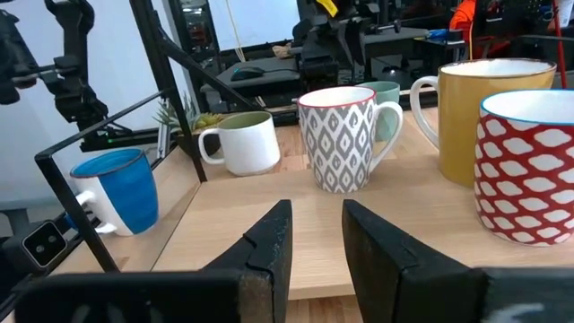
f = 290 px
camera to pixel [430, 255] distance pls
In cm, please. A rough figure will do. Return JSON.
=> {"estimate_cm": 7}
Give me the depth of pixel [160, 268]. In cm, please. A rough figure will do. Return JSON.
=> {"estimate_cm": 27}
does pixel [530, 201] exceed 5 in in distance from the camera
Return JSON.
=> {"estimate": true}
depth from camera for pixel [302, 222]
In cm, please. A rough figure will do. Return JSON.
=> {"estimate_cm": 30}
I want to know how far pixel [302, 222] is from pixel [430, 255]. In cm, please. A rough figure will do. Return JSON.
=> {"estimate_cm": 24}
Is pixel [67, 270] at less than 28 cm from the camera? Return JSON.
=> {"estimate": false}
